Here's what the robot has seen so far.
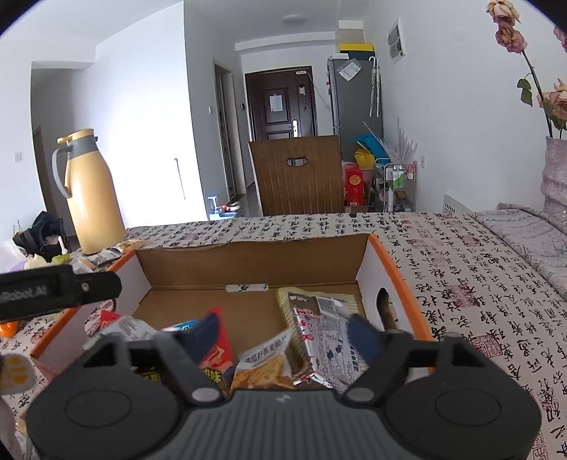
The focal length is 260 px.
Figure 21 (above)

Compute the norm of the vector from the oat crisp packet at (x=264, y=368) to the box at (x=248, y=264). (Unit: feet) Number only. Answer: 0.5
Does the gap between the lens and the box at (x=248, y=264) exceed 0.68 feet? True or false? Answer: true
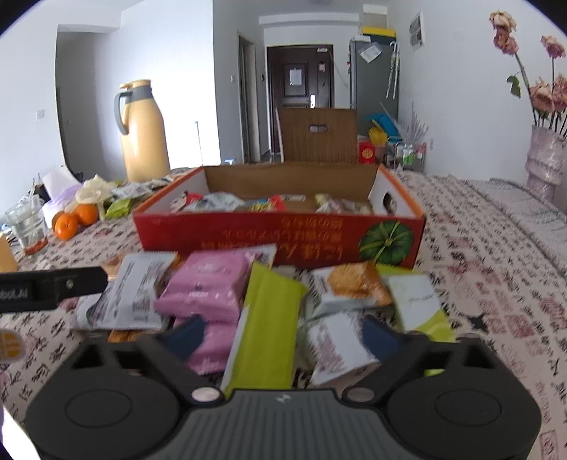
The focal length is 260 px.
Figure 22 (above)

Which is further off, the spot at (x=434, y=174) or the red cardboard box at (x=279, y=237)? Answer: spot at (x=434, y=174)
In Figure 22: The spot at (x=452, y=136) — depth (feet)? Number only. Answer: 4.2
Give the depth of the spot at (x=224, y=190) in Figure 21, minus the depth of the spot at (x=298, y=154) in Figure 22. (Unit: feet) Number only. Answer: 7.0
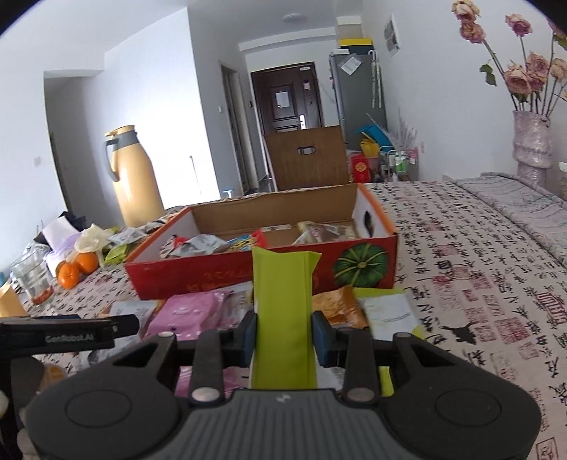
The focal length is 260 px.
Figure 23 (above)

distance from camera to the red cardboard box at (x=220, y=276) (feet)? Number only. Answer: 0.9
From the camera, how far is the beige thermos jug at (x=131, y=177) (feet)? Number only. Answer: 2.1
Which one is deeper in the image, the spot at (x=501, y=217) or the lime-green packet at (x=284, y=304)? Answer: spot at (x=501, y=217)
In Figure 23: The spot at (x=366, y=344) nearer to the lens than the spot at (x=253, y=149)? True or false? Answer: true
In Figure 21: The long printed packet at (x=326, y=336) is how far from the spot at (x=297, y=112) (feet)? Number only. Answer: 15.4
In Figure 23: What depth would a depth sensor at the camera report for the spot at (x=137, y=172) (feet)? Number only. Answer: 2.1
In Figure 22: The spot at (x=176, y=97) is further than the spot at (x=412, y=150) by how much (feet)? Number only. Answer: 2.2
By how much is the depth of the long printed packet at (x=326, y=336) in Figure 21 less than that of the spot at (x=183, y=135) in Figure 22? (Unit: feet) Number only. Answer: 7.9
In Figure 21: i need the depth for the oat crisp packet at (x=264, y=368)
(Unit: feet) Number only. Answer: 0.6
